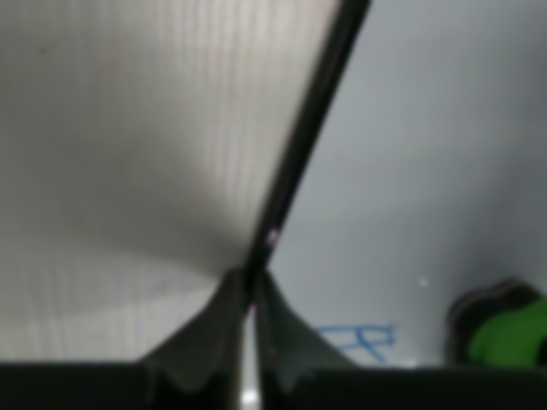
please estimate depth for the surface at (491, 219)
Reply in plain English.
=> Depth: 7 inches.
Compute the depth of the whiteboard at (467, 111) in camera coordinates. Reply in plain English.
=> Around 6 inches.
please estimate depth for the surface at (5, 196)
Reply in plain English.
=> Close to 4 inches.
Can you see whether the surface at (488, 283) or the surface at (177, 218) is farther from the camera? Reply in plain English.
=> The surface at (488, 283) is the farther one.
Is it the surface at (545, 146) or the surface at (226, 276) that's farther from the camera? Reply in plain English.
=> The surface at (545, 146) is further away.
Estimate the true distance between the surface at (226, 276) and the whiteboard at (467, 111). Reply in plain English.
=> Estimated: 4 inches.
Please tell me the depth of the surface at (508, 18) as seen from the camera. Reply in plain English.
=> Estimated at 6 inches.
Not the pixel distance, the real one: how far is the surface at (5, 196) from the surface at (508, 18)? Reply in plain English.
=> Close to 6 inches.
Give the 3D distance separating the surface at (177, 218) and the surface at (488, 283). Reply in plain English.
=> It's about 5 inches.
